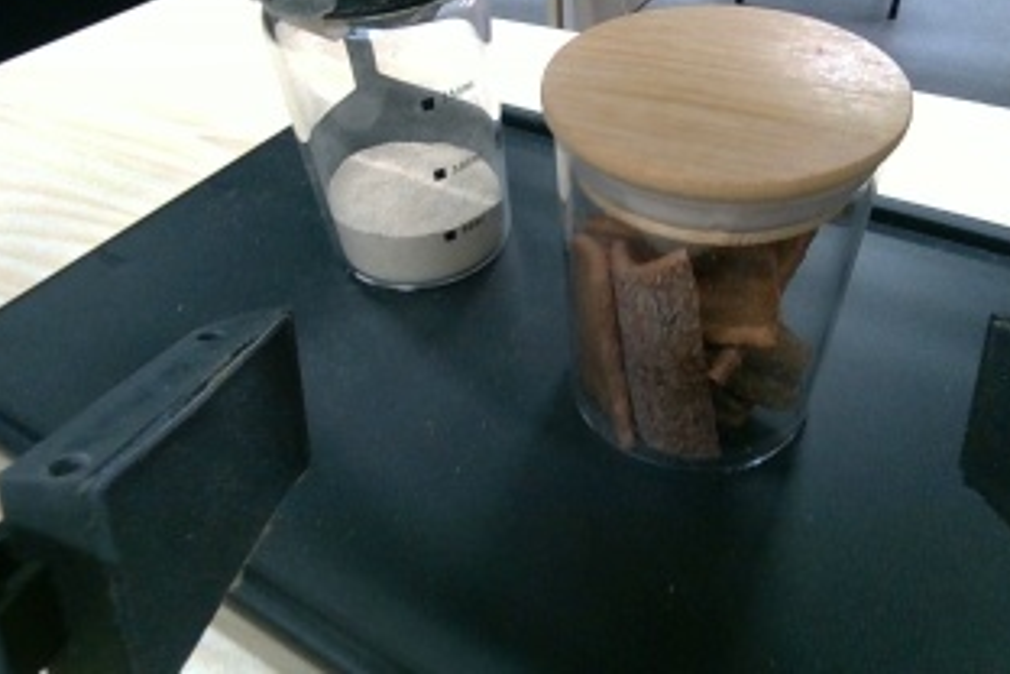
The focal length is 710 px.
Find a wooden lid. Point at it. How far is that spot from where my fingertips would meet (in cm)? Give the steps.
Where the fingertips would meet: pixel (621, 327), depth ≈ 11.2 cm
Wooden lid: pixel (720, 102), depth ≈ 12.5 cm
Forward = object depth - fingertip depth = 12.5 - 11.2 = 1.3 cm
Right of the fingertips ≈ 1.9 cm
Down from the fingertips ≈ -3.9 cm
Total distance = sqrt(forward^2 + right^2 + down^2) = sqrt(1.3^2 + 1.9^2 + (-3.9)^2) = 4.5 cm
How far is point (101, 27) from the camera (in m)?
0.409
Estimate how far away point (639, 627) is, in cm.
14.6
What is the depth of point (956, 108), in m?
0.320
